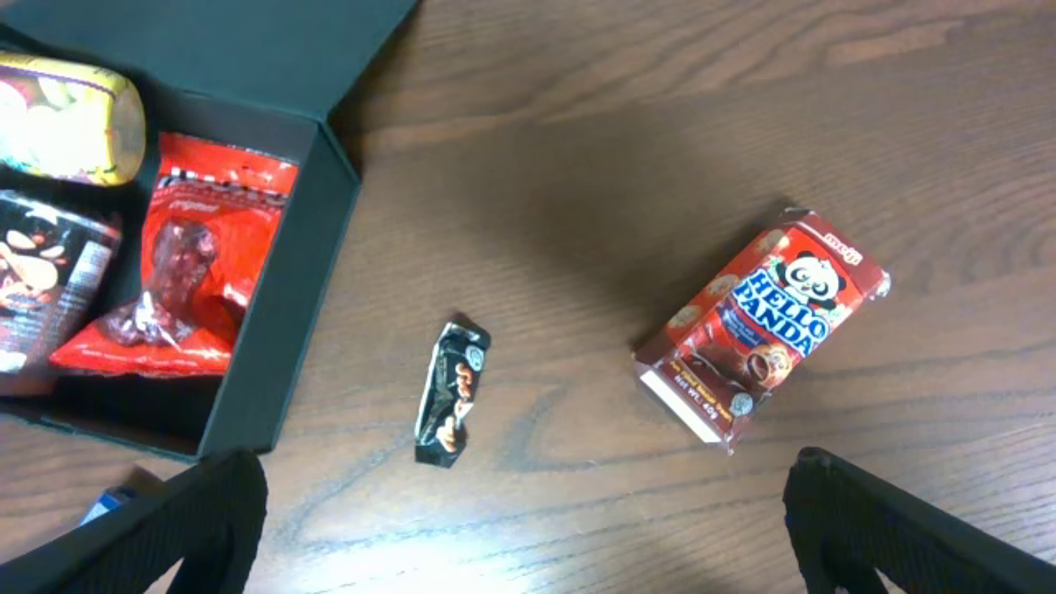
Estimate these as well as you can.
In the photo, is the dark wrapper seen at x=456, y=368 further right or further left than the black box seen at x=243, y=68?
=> right
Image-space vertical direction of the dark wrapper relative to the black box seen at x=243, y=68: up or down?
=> down
